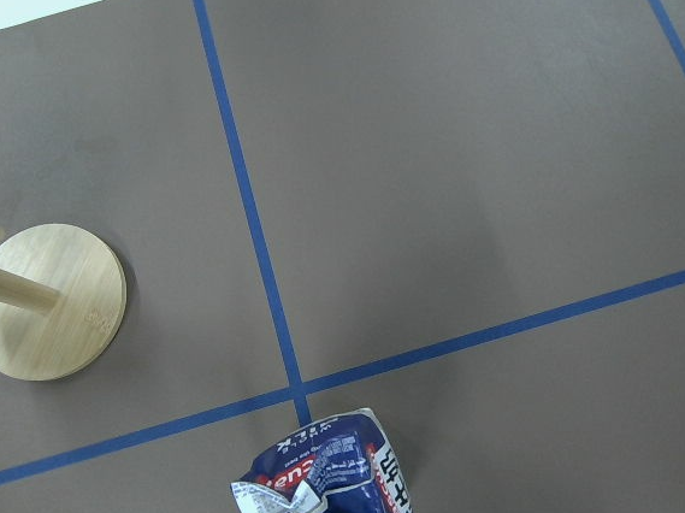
Depth estimate for point (x=147, y=198), please.

about 48.3 centimeters

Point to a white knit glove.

not in the image

Locate the blue tape crossing with one point.

(x=299, y=391)

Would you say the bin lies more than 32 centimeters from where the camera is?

bin not visible

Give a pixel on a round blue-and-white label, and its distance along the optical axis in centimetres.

not in the image

